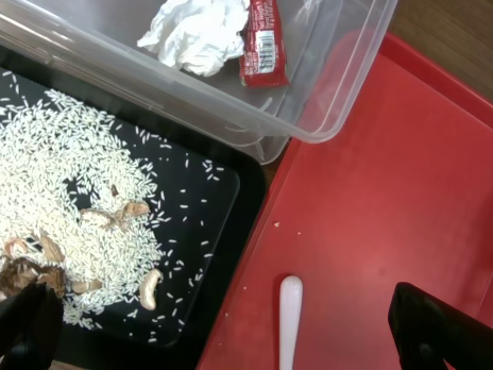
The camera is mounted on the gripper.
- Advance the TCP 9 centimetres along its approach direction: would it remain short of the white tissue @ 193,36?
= yes
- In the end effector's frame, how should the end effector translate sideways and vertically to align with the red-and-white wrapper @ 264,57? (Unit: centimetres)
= right 3.1; up 3.8
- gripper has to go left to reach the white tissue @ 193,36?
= yes
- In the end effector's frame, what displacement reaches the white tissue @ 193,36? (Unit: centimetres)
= left 2.4; up 5.5; forward 21.0
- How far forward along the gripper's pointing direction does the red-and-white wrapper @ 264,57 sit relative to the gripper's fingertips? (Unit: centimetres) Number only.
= 22.4
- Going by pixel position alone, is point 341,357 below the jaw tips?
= yes
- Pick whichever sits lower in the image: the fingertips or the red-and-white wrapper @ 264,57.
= the fingertips
